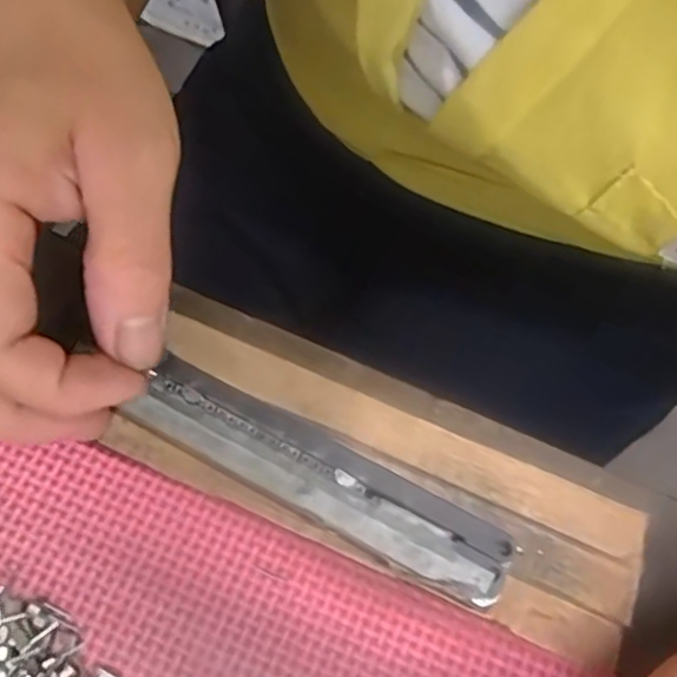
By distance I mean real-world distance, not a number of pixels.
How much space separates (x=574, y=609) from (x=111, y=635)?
0.459ft

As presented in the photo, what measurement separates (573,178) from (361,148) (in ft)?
0.49

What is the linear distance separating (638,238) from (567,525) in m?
0.10

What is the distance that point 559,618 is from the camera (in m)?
0.21

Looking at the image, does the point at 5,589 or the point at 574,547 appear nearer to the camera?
the point at 5,589

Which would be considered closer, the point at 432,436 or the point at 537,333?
the point at 432,436

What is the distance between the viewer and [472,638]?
19.9cm

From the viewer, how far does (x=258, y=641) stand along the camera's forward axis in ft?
0.65

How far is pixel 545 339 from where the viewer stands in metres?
0.40

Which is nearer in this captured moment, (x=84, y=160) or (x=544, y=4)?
(x=84, y=160)

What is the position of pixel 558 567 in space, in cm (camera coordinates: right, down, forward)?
(7.0, 7.3, 21.8)

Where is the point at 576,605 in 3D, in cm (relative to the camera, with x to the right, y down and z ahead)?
(7.4, 8.3, 21.5)

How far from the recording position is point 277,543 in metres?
0.21

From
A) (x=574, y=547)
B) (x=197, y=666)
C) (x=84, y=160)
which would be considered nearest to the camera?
(x=84, y=160)

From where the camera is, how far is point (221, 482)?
8.81 inches

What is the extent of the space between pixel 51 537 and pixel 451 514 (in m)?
0.12

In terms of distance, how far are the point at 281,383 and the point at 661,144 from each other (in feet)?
0.46

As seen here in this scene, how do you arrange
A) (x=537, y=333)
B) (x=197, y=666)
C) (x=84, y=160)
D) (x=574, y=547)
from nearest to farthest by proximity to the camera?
(x=84, y=160), (x=197, y=666), (x=574, y=547), (x=537, y=333)

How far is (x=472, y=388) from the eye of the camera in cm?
40.4

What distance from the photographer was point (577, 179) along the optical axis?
0.22 meters

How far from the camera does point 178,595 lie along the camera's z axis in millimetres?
200

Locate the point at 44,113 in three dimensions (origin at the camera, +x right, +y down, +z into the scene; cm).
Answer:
(-7.1, -5.4, 16.5)

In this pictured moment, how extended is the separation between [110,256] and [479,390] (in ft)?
0.89
